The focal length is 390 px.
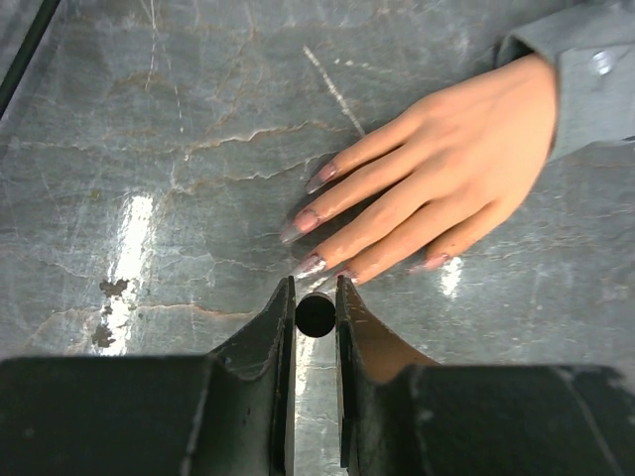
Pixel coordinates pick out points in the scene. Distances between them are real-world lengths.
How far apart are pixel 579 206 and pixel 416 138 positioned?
0.148 m

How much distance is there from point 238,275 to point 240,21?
13.3 centimetres

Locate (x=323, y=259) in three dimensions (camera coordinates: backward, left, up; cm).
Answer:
(-20.1, 0.0, -1.0)

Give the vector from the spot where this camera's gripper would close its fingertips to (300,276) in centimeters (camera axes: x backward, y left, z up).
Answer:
(-6.0, 1.1, -0.1)

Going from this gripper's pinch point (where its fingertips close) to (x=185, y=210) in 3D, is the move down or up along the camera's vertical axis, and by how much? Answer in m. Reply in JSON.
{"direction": "up", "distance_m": 0.033}

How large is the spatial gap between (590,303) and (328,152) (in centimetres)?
22.4

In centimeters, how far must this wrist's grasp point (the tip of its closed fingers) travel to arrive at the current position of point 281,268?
7.1

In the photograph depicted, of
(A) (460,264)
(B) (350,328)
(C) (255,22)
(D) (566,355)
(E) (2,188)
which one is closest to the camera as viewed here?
(B) (350,328)

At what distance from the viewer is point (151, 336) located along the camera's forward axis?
0.659 ft

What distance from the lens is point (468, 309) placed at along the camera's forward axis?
0.252 m

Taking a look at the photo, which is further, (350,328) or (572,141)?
(572,141)

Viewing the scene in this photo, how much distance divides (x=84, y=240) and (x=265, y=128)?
10.7cm

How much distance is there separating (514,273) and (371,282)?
10.4 centimetres

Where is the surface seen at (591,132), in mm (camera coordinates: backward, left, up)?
(-218, -152, 60)

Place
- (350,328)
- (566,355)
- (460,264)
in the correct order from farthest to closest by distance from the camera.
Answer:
(566,355) → (460,264) → (350,328)

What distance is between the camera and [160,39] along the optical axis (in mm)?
191

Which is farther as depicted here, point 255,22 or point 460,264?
point 460,264

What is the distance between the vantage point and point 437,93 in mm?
213

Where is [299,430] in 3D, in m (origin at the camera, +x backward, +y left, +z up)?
(-0.227, 0.014, -0.112)

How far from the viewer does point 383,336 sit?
0.092 m

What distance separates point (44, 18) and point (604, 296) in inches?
14.77

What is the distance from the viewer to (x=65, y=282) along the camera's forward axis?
0.618ft

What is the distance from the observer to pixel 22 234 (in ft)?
0.596

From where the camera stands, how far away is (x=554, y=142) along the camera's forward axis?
22.1cm

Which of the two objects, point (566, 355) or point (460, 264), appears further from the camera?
point (566, 355)

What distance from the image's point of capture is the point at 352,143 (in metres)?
0.222

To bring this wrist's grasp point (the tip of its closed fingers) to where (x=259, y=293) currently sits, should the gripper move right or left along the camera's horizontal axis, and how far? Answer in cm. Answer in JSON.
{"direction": "left", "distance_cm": 3.3}
